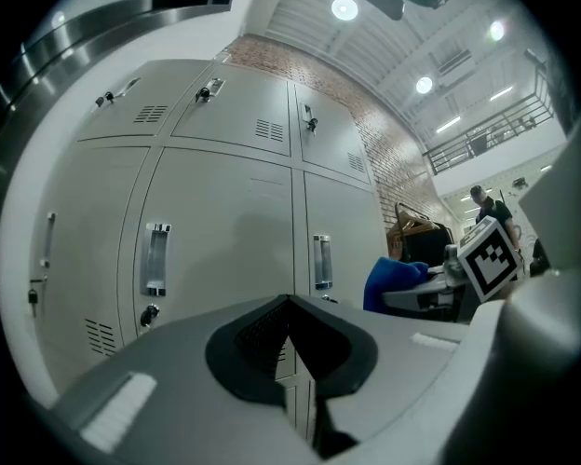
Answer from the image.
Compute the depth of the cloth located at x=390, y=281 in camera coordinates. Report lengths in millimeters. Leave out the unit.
168
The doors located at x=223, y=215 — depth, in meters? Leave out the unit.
0.219
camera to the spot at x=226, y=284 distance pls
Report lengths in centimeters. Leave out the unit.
20.1
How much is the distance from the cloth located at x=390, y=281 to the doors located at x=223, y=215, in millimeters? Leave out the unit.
273
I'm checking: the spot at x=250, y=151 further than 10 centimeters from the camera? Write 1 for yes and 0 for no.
1
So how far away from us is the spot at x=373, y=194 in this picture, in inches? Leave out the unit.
16.4
